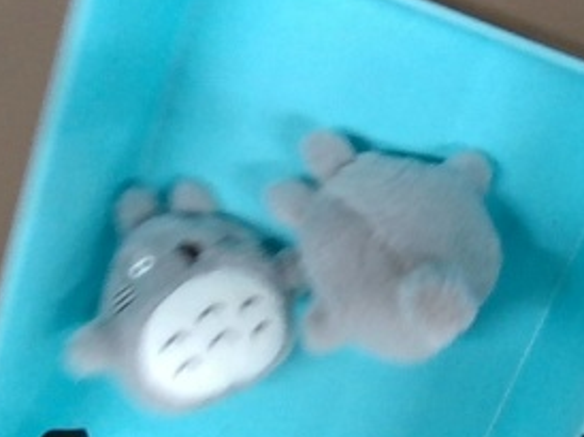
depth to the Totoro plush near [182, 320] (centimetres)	38
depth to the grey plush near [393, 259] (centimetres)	35
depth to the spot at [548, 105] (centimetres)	38
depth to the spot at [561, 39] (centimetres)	37
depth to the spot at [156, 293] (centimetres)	38
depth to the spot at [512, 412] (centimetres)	42
